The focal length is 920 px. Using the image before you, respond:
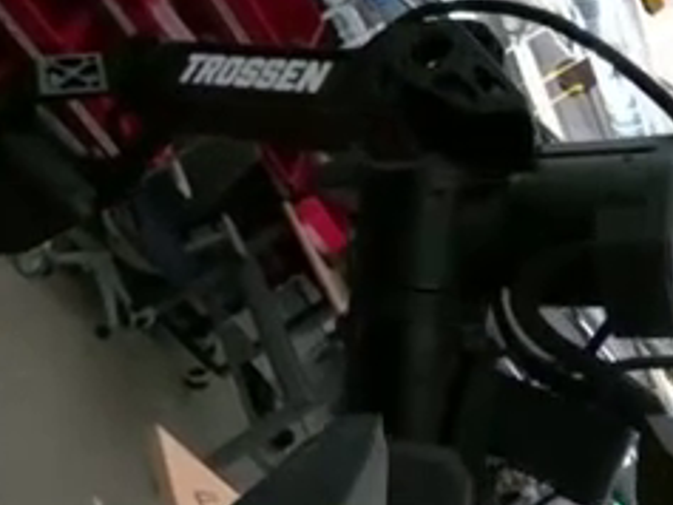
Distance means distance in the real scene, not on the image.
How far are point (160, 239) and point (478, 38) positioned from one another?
365.4 cm

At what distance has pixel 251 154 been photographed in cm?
397.4

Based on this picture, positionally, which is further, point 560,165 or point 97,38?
point 97,38

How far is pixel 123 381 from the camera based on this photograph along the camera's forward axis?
3811 millimetres

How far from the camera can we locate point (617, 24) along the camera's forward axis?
4439mm

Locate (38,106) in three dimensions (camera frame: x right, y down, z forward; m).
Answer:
(-0.153, -0.075, 0.494)

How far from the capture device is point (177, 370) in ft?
14.572

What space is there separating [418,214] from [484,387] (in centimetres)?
6.9

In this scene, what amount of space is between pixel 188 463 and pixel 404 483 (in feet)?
4.580

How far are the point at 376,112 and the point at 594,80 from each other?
4893mm

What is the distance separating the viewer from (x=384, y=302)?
0.337 m

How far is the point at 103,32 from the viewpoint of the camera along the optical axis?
3.432 m

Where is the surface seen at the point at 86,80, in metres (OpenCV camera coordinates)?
(-0.128, -0.089, 0.493)

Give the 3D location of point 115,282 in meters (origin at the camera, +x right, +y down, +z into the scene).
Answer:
(-0.935, 0.132, 4.013)

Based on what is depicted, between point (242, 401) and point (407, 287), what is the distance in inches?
164.52

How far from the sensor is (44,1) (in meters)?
3.337

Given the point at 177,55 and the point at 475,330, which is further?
the point at 177,55

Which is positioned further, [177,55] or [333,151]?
[177,55]

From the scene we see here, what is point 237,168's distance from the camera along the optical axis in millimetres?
3970

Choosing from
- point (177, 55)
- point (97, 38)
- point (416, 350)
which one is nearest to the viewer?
point (416, 350)

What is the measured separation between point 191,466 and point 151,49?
1243mm

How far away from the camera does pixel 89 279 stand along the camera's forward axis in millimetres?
4174

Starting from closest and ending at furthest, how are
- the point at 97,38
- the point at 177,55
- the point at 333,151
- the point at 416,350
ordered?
1. the point at 416,350
2. the point at 333,151
3. the point at 177,55
4. the point at 97,38
